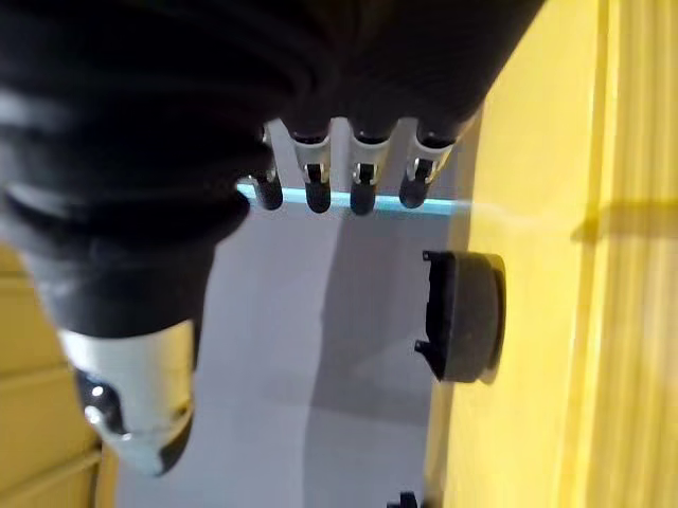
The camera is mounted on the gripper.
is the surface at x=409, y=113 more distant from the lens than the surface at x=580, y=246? no
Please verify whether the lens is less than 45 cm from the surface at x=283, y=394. no
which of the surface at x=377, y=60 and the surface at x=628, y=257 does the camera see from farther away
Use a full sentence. Comparing how far the surface at x=377, y=60 and the surface at x=628, y=257 are from the camera, the farther is the surface at x=628, y=257.
